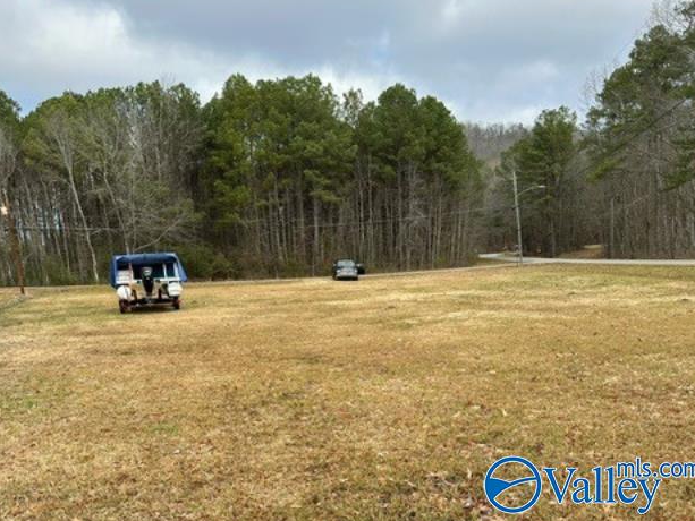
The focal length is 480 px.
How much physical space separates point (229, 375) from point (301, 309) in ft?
24.7

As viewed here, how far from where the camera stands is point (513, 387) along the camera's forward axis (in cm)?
507

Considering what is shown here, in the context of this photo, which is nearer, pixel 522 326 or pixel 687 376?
pixel 687 376

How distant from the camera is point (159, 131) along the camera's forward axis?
120 feet

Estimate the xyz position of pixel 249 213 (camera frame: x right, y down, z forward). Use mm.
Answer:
(-8074, -3893, 39509)

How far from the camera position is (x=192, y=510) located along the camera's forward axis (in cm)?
285

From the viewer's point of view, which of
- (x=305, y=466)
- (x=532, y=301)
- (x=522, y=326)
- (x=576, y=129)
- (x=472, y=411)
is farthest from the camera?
(x=576, y=129)

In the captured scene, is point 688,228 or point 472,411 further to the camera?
point 688,228

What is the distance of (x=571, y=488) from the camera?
298 centimetres

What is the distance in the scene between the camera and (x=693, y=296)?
12435mm

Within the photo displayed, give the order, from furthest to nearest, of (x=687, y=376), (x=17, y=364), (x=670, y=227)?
(x=670, y=227) → (x=17, y=364) → (x=687, y=376)

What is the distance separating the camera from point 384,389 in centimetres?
525

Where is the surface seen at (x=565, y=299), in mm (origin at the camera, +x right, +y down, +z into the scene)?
(5985, 1076, 13239)

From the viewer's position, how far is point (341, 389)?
5309 millimetres

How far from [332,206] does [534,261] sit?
61.4 ft

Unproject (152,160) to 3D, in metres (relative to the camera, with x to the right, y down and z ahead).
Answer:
(-14.93, -7.68, 36.47)

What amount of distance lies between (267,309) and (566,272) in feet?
59.1

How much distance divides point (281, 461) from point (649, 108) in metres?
33.7

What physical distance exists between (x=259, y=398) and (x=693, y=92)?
2429 cm

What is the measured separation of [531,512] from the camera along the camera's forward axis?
2750mm

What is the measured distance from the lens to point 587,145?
3761 cm

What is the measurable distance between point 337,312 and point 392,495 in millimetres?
9758
